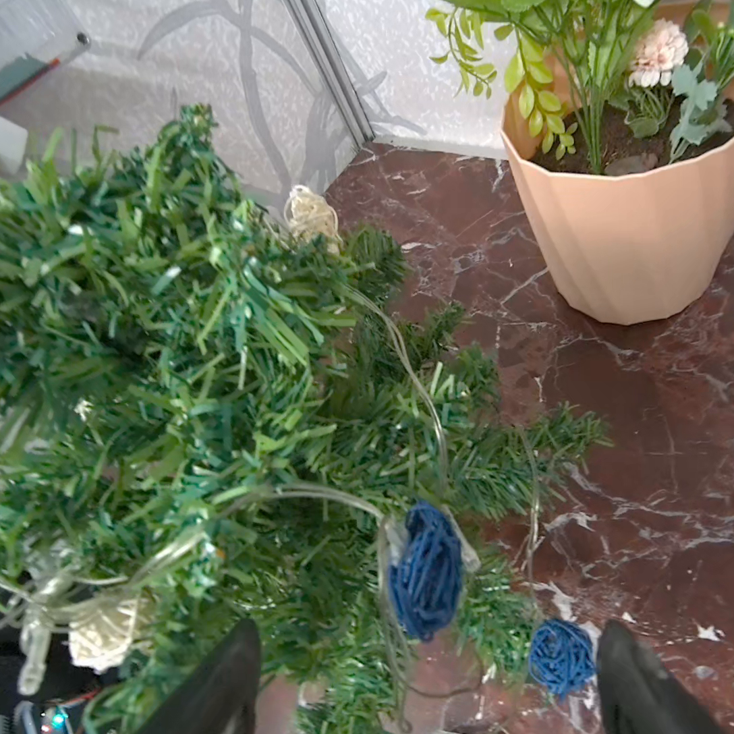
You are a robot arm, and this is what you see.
Prompt: Before grasping the tree @ (144, 365), should you move the gripper right? True or false?
Response: false

Prompt: how far do the fingers have to go forward to get to the tree @ (144, 365)
Response: about 7.8 centimetres

